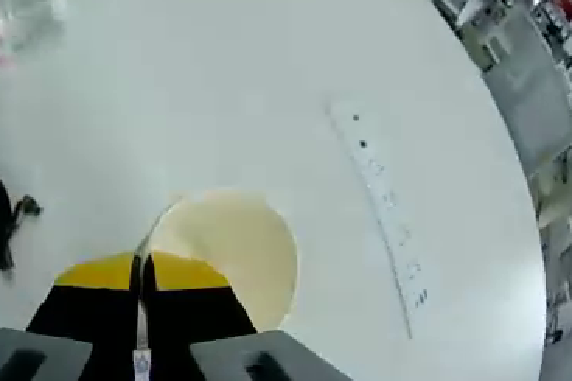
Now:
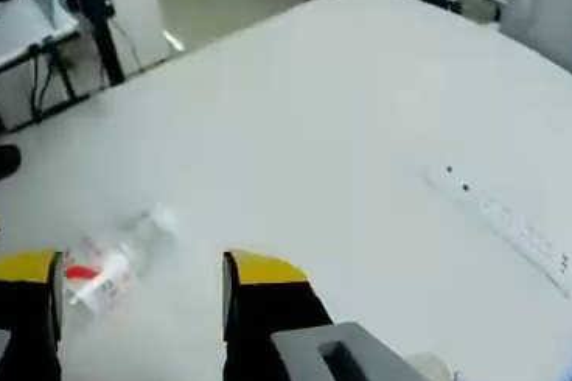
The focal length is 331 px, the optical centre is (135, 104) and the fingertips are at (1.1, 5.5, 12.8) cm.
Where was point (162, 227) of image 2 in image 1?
[55, 14]
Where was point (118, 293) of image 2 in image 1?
out of view
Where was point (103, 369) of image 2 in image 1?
out of view
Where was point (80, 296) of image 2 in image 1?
out of view
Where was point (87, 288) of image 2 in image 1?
out of view
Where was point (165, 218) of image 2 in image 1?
[60, 6]
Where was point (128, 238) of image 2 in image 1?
[18, 8]
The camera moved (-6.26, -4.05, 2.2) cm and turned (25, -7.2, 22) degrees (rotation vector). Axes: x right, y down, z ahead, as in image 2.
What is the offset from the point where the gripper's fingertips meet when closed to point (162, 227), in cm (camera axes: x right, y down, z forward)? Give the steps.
Match in image 1: (55, 14)
Lens distortion: too large to triangulate
Depth: about 27.7 cm
Right of the camera: about 2.4 cm
Down from the camera: about 10.9 cm
From the fingertips = (right, down, depth) - fingertips = (2.4, 10.9, 27.7) - (1.1, 5.5, 12.8) = (1.3, 5.4, 14.9) cm
Between the fingers? no
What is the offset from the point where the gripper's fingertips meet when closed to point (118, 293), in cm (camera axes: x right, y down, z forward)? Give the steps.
Match in image 1: out of view, so can't triangulate
Depth: about 24.4 cm
Right of the camera: about -1.4 cm
Down from the camera: about 15.9 cm
From the fingertips = (right, down, depth) - fingertips = (-1.4, 15.9, 24.4) - (1.1, 5.5, 12.8) = (-2.5, 10.4, 11.6) cm
Between the fingers? no
